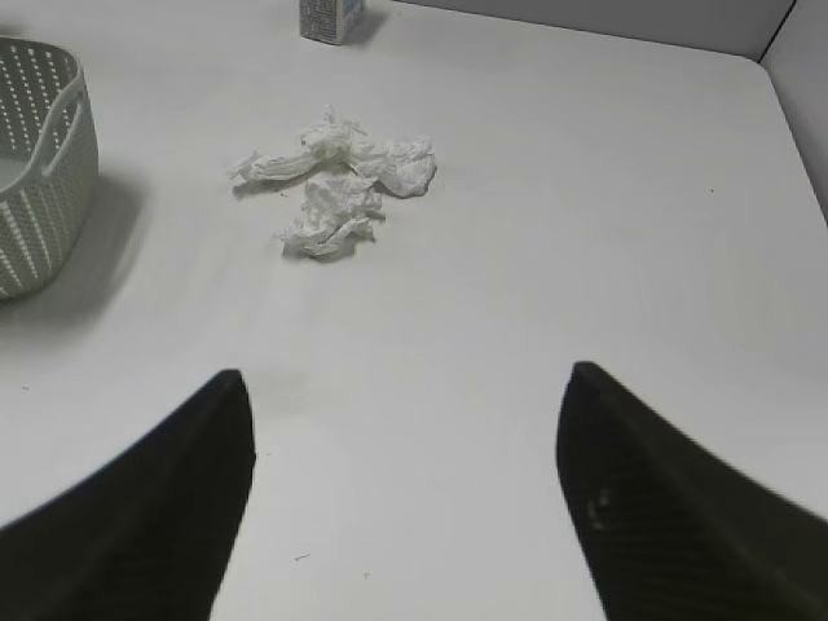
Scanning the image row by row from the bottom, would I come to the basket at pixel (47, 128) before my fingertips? no
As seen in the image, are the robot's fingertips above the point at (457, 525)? yes
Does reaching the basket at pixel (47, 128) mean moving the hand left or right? left
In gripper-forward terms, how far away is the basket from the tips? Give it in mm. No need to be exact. around 243mm
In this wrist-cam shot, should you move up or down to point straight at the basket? up
